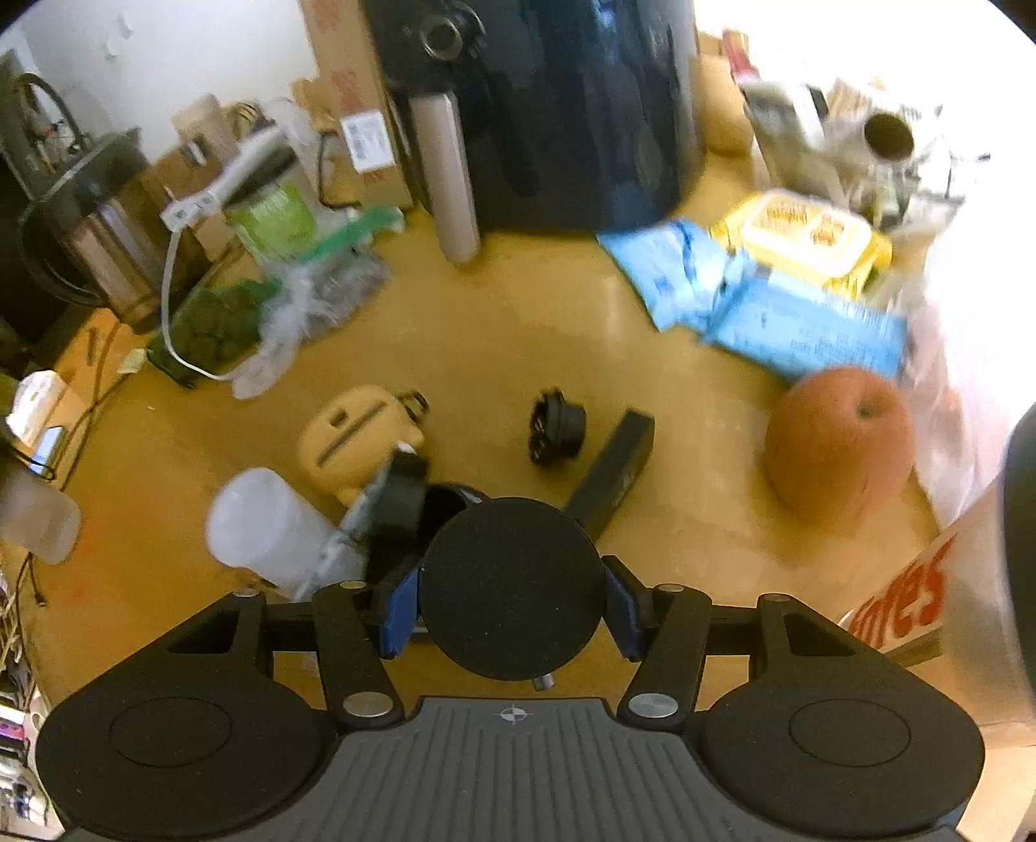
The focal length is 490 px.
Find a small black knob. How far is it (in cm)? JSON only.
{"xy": [557, 428], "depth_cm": 23.7}
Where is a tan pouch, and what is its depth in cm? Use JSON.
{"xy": [353, 441], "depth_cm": 25.5}
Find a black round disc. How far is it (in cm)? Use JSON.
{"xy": [512, 587], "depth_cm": 11.6}
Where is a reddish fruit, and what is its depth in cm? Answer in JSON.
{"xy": [839, 444], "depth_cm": 17.2}
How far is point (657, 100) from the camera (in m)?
0.27
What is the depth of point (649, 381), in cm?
28.2
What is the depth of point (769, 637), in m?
0.07
